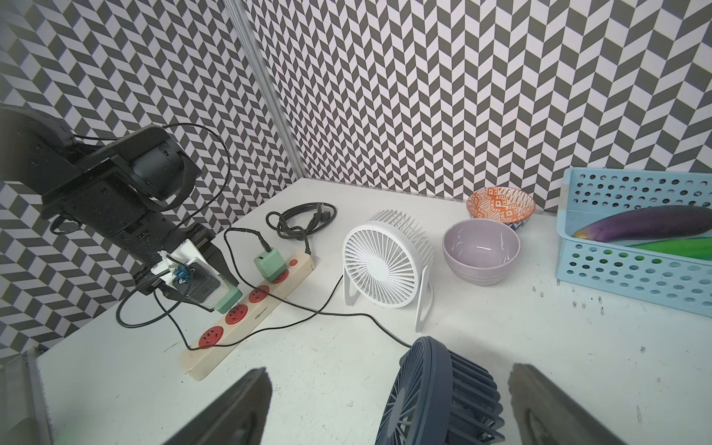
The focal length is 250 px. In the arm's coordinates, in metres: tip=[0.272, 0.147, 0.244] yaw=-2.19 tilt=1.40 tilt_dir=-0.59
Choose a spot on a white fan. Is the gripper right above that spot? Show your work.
White fan: at (386, 246)
Going straight down, the gripper lands: below the picture
Offset right in the picture ≈ -0.003 m
Offset up in the picture ≈ 0.202 m
Picture right, in the arm's axes = (cos(yaw), sin(yaw)) = (cos(-2.19), sin(-2.19)) = (-0.580, -0.814)
Picture up, in the arm's axes = (-sin(yaw), cos(yaw)) = (0.814, -0.580)
Move = offset right * picture right + offset up * picture up = -0.003 * (-0.580, -0.814) + 0.202 * (0.814, -0.580) = (0.166, -0.115) m
Goal = tip + move = (0.272, 0.147) + (0.166, -0.115) = (0.438, 0.032) m
Length of the move = sqrt(0.166^2 + (-0.115)^2) = 0.202 m
Lined up (within 0.02 m)? 0.202 >= 0.02, so no
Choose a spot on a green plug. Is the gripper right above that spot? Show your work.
Green plug: at (270, 263)
Going straight down, the gripper lands: below the picture
Offset right in the picture ≈ -0.221 m
Offset up in the picture ≈ 0.281 m
Picture right, in the arm's axes = (cos(yaw), sin(yaw)) = (cos(-2.19), sin(-2.19)) = (-0.580, -0.814)
Picture up, in the arm's axes = (-sin(yaw), cos(yaw)) = (0.814, -0.580)
Move = offset right * picture right + offset up * picture up = -0.221 * (-0.580, -0.814) + 0.281 * (0.814, -0.580) = (0.357, 0.017) m
Goal = tip + move = (0.272, 0.147) + (0.357, 0.017) = (0.629, 0.164) m
Length of the move = sqrt(0.357^2 + 0.017^2) = 0.357 m
Lined up (within 0.02 m)? 0.357 >= 0.02, so no
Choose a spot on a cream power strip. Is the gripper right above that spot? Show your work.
Cream power strip: at (256, 305)
Going straight down, the gripper lands: below the picture
Offset right in the picture ≈ -0.243 m
Offset up in the picture ≈ 0.224 m
Picture right, in the arm's axes = (cos(yaw), sin(yaw)) = (cos(-2.19), sin(-2.19)) = (-0.580, -0.814)
Picture up, in the arm's axes = (-sin(yaw), cos(yaw)) = (0.814, -0.580)
Move = offset right * picture right + offset up * picture up = -0.243 * (-0.580, -0.814) + 0.224 * (0.814, -0.580) = (0.323, 0.068) m
Goal = tip + move = (0.272, 0.147) + (0.323, 0.068) = (0.595, 0.215) m
Length of the move = sqrt(0.323^2 + 0.068^2) = 0.330 m
Lined up (within 0.02 m)? 0.330 >= 0.02, so no
